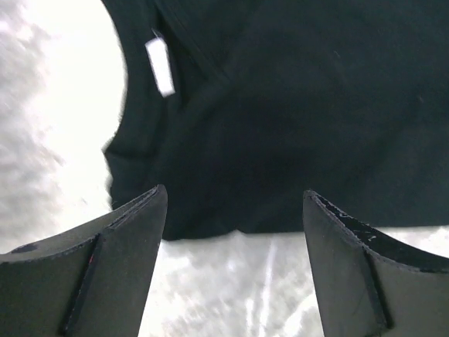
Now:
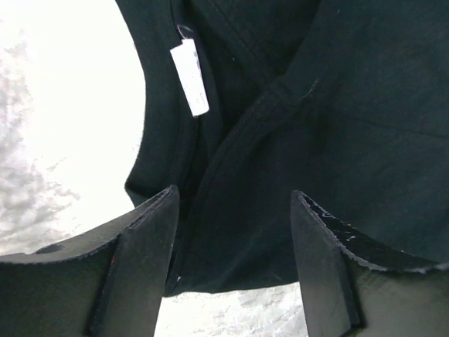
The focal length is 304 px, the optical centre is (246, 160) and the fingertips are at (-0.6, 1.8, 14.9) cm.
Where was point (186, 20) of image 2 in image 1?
[160, 30]
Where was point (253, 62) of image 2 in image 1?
[205, 61]
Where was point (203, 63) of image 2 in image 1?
[171, 60]
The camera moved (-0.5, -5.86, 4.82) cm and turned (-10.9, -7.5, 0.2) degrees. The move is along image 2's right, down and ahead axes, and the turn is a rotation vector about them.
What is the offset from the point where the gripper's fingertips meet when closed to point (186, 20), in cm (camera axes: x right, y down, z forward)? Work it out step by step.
In image 1: (160, 30)
Lens distortion: small
Without the rotation = (160, 30) rotated by (10.9, 7.5, -0.2) degrees = (194, -40)
Shift in y = -40 - 20 = -60 px
Pixels from centre = -40 - 160 = -200 px
Depth = (focal length × move down - pixels from centre × move ahead) / shift = (304 × (-5.86) - (-200) × 4.82) / (-60) = (-1781.44 - (-964)) / (-60) = -817.44 / (-60) = 13.6 cm
Right of the camera = (x - centre x) × depth / focal length = (186 - 246) × 13.6 / 304 = -2.7 cm
Down from the camera = (y - centre y) × depth / focal length = (20 - 160) × 13.6 / 304 = -6.3 cm
From the fingertips = (right, down, depth) - fingertips = (-2.7, -6.3, 13.6) - (-0.6, 1.8, 14.9) = (-2.1, -8.1, -1.3) cm
Would the fingertips close on that exact spot? no
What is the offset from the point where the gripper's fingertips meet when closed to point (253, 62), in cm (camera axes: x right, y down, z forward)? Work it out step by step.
In image 1: (205, 61)
Lens distortion: small
Without the rotation = (205, 61) rotated by (10.9, 7.5, -0.2) degrees = (243, -7)
Shift in y = -7 - 62 = -69 px
Pixels from centre = -7 - 160 = -167 px
Depth = (focal length × move down - pixels from centre × move ahead) / shift = (304 × (-5.86) - (-167) × 4.82) / (-69) = (-1781.44 - (-804.94)) / (-69) = -976.5 / (-69) = 14.2 cm
Right of the camera = (x - centre x) × depth / focal length = (253 - 246) × 14.2 / 304 = 0.3 cm
Down from the camera = (y - centre y) × depth / focal length = (62 - 160) × 14.2 / 304 = -4.6 cm
From the fingertips = (right, down, depth) - fingertips = (0.3, -4.6, 14.2) - (-0.6, 1.8, 14.9) = (0.9, -6.4, -0.7) cm
Would the fingertips close on that exact spot? no
